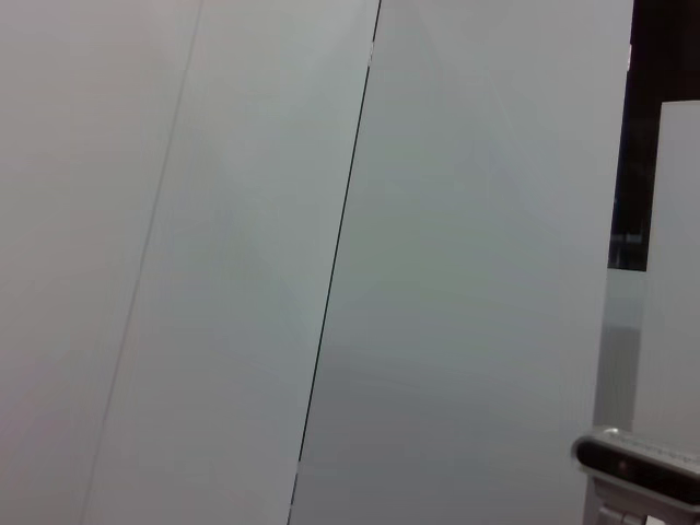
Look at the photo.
Q1. What's the z-distance of the spot at (x=632, y=302) from the camera?
1) 1077.0 centimetres
2) 291.9 centimetres
3) 697.0 centimetres
4) 451.1 centimetres
A1. 2

Q2. What's the z-distance of the spot at (x=270, y=183) from the camera?
1) 84.9 centimetres
2) 148.9 centimetres
A2. 1

Q3. What's the z-distance of the spot at (x=400, y=194) from the camera?
1) 175.9 centimetres
2) 308.5 centimetres
3) 100.3 centimetres
A3. 3

Q4. What's the z-distance of the spot at (x=71, y=144) from the camera?
1) 56.7 centimetres
2) 84.5 centimetres
A4. 1

